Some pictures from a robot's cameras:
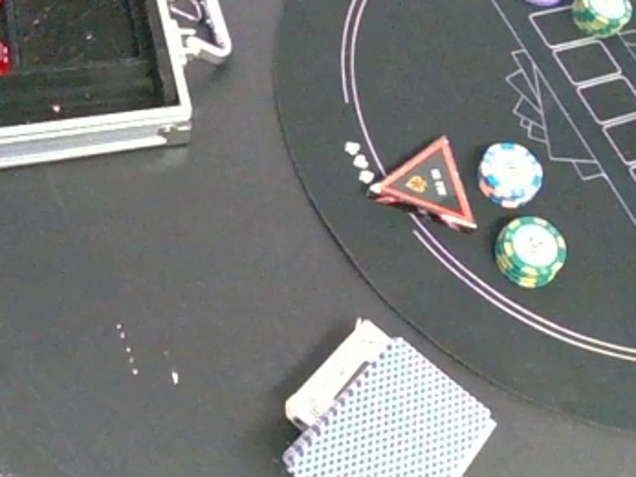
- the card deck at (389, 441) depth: 34.2 centimeters.
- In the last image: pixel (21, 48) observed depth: 44.8 centimeters.
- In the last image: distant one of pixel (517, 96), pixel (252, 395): Pixel (517, 96).
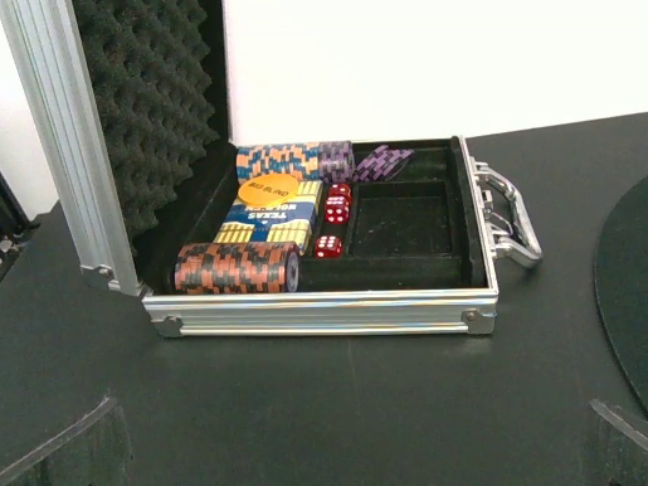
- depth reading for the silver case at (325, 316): 28.6 centimeters.
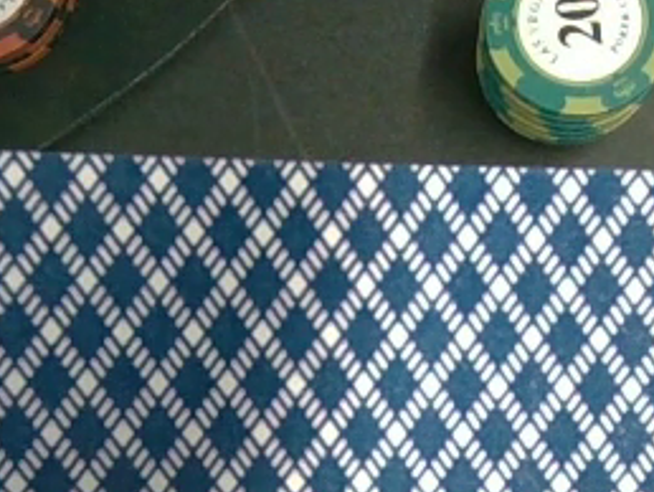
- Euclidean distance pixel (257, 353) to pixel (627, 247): 2.4 centimeters.
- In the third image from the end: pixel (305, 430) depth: 36.8 centimeters.
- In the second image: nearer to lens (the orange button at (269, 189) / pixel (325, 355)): Pixel (325, 355).
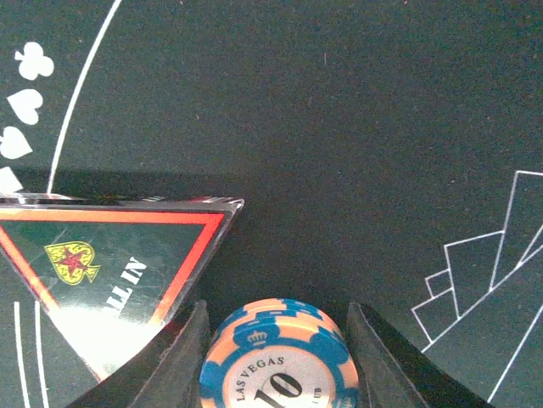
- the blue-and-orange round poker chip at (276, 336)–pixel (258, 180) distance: 4.1 centimeters.
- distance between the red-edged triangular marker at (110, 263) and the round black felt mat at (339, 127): 7.0 centimeters.
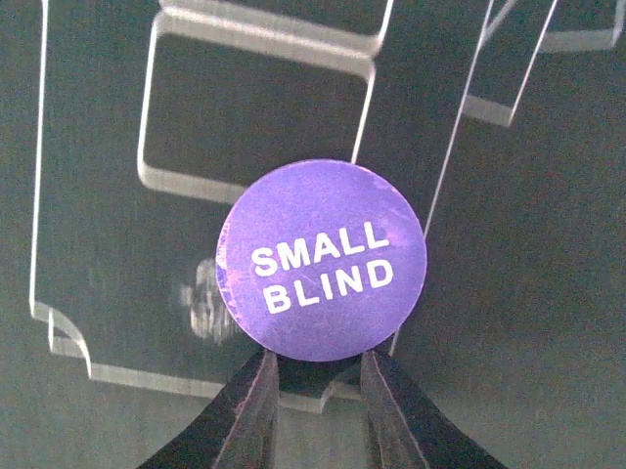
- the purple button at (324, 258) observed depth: 8.2 centimeters.
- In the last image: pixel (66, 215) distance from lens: 8.4 centimeters.
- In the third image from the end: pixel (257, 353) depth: 6.1 centimeters.
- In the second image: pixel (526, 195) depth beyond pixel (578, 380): 14.6 centimeters.
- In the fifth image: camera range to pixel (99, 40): 7.6 centimeters.
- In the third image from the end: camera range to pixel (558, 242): 6.1 centimeters.
